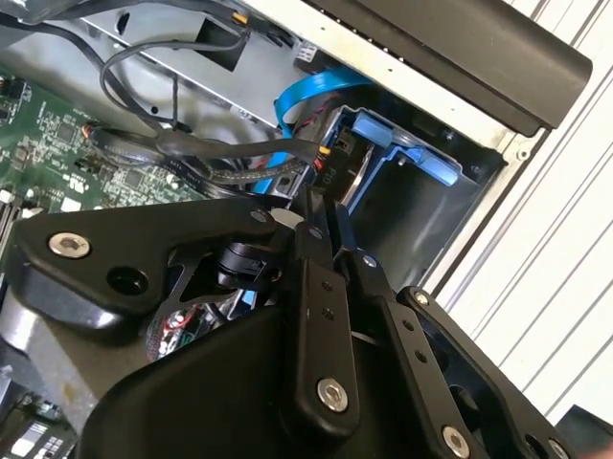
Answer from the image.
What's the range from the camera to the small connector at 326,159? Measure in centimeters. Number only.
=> 15.8
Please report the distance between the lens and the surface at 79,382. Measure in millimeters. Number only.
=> 61
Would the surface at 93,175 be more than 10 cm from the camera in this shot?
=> yes
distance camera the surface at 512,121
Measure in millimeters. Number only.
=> 143
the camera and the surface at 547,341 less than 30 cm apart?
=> no
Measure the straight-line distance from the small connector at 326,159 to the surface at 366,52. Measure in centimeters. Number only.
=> 4.3
